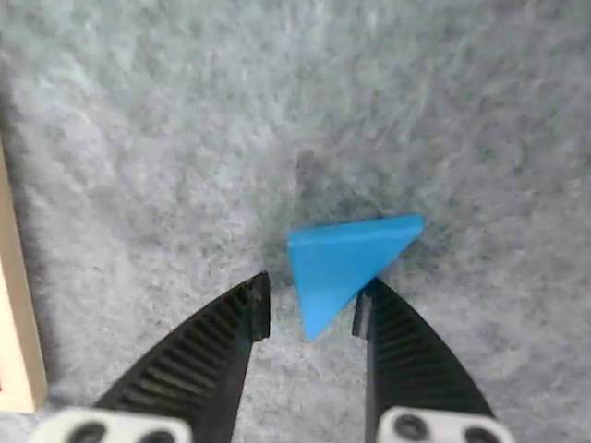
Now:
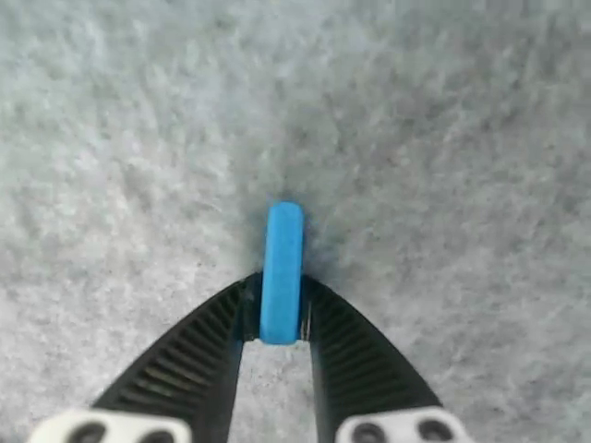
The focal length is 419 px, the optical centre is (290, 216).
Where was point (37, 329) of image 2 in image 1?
[147, 297]
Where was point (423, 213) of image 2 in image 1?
[573, 248]
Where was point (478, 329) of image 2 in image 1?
[580, 360]
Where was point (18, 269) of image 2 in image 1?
[151, 236]
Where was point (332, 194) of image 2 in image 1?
[495, 216]
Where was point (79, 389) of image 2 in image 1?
hidden
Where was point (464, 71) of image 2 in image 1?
out of view
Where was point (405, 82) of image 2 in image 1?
out of view
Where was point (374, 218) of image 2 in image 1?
[526, 245]
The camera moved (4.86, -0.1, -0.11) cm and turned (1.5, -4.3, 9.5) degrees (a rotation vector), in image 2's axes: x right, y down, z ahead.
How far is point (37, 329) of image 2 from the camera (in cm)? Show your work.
In image 1: (147, 297)
Lens distortion: small
Corrected for the turn = (147, 297) rotated by (-1.5, 4.3, -9.5) degrees = (196, 326)
Parallax in x = 196 − 37 = 159 px
Pixels from centre = 196 − 290 = -94 px
Depth = (focal length × move right − pixels from centre × move ahead) / parallax = (419 × 4.86 − (-94) × (-0.11)) / 159 = (2036.34 − 10.34) / 159 = 2026 / 159 = 12.7 cm
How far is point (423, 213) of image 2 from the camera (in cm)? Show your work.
In image 1: (573, 248)
Lens distortion: small
Corrected for the turn = (573, 248) rotated by (-1.5, 4.3, -9.5) degrees = (624, 209)
Parallax in x = 624 − 423 = 201 px
Pixels from centre = 624 − 290 = 334 px
Depth = (focal length × move right − pixels from centre × move ahead) / parallax = (419 × 4.86 − 334 × (-0.11)) / 201 = (2036.34 − (-36.74)) / 201 = 2073.08 / 201 = 10.3 cm
